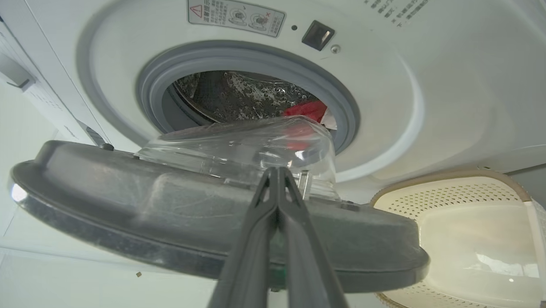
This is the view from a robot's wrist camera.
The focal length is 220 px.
[request] If you stretched a string from the surface at <273, 9> straight to the surface at <475, 239>, how long would it be? Answer in centimetres.
[reply] 47.9
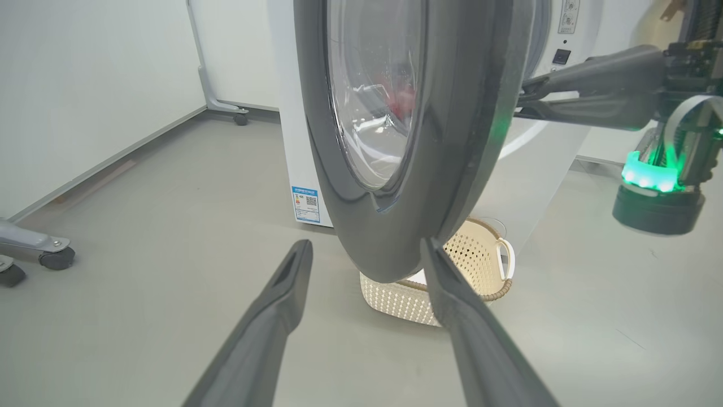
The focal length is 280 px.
[request] If you stretched a string from the surface at <106, 152> straight to the small blue sticker at <305, 204>, how long would it be? Answer in centimetres.
[reply] 65.7
